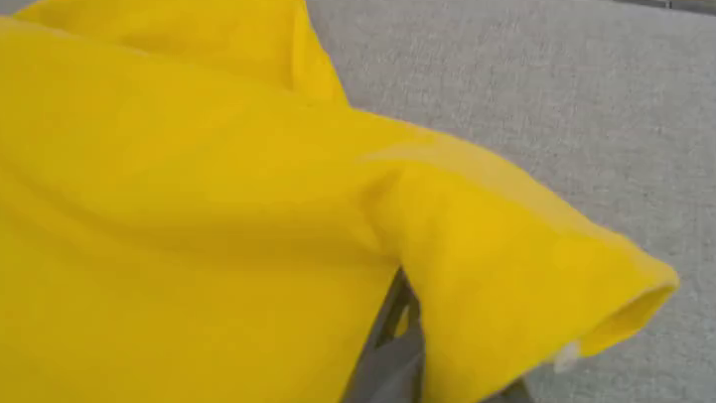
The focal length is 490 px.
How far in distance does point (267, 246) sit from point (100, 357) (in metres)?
0.065

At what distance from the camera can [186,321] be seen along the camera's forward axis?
16.1 centimetres

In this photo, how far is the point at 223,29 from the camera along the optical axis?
22.0cm

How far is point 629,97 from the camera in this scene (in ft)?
0.606

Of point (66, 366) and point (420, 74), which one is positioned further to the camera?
point (420, 74)

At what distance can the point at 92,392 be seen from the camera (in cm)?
15.4

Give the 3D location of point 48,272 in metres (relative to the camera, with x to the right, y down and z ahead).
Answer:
(-0.104, 0.024, 0.175)

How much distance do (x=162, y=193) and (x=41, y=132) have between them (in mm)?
62

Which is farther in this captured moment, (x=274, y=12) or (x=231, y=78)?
(x=274, y=12)

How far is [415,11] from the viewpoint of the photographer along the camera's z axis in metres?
0.226

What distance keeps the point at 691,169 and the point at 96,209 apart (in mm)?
207

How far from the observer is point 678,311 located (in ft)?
0.458

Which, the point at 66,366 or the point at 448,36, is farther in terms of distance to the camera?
the point at 448,36

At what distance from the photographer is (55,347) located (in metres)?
0.163

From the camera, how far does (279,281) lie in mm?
156

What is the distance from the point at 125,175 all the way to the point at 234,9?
94 millimetres

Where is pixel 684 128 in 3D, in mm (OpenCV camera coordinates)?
(124, -28, 174)

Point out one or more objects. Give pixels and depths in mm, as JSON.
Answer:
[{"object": "garment", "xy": [81, 271], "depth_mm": 174}]
